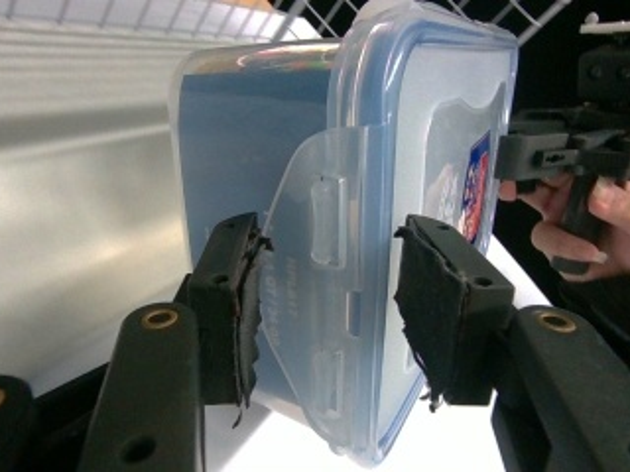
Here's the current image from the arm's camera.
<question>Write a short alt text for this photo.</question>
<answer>A black gripper reaches around the clip-on lid of a translucent plastic container, with a hand holding a similar device at the right.</answer>
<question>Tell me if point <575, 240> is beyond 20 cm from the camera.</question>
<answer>yes</answer>
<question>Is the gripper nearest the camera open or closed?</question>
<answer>Its jaws are open, with a gap between them.</answer>
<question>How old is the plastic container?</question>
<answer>The photo can't show its age.</answer>
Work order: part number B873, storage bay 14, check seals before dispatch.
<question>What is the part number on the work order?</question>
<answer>B873</answer>
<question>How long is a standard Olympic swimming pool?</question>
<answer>50 metres</answer>
